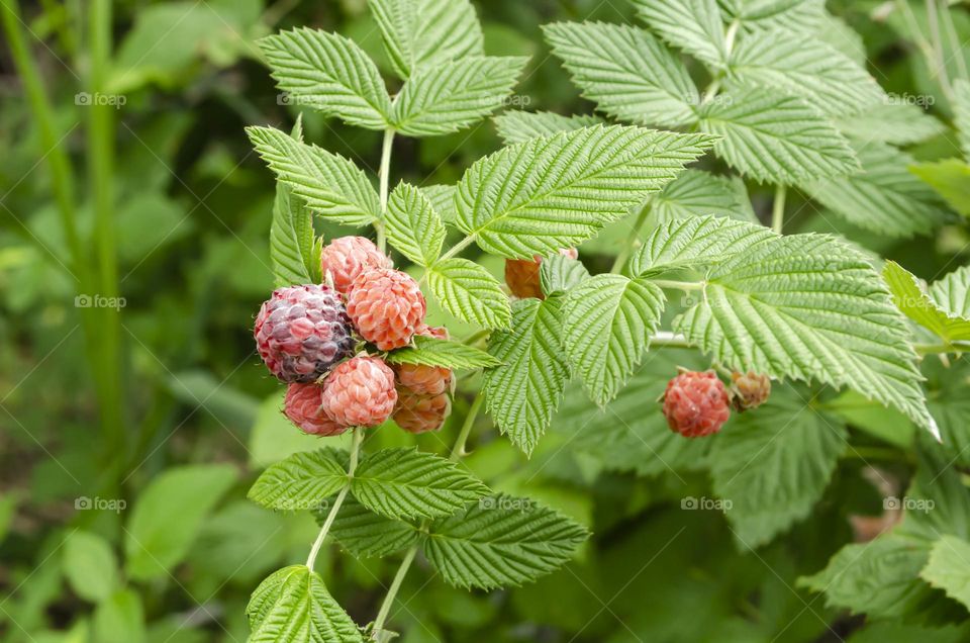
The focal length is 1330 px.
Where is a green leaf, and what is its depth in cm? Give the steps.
Position in the image: (792, 310)
Edge pixels: (653, 236), (922, 377)
Size in pixels = √((922 − 653)² + (377 − 236)²) = 304 px
True size ≈ 4.7 cm
Distance from the camera = focal length × true size / size in pixels = 1330 × 4.7 / 304 = 20.6 cm
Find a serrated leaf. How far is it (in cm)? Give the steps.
Position in the image: (567, 186)
Edge pixels: (456, 222), (710, 140)
Size in pixels = √((710 − 456)² + (222 − 140)²) = 267 px
True size ≈ 4.4 cm
Distance from the camera = focal length × true size / size in pixels = 1330 × 4.4 / 267 = 21.9 cm
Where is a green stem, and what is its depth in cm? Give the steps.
Position in the image: (337, 499)
Edge pixels: (310, 570), (363, 429)
Size in pixels = √((363 − 310)² + (570 − 429)²) = 151 px
True size ≈ 2.5 cm
Distance from the camera = focal length × true size / size in pixels = 1330 × 2.5 / 151 = 22.0 cm
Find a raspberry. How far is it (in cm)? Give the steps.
Position in the image: (302, 332)
Edge pixels: (269, 368), (337, 295)
Size in pixels = √((337 − 269)² + (368 − 295)²) = 100 px
True size ≈ 1.6 cm
Distance from the camera = focal length × true size / size in pixels = 1330 × 1.6 / 100 = 21.3 cm
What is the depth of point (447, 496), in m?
0.21
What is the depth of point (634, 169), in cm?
21.5
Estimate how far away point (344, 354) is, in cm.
21.5
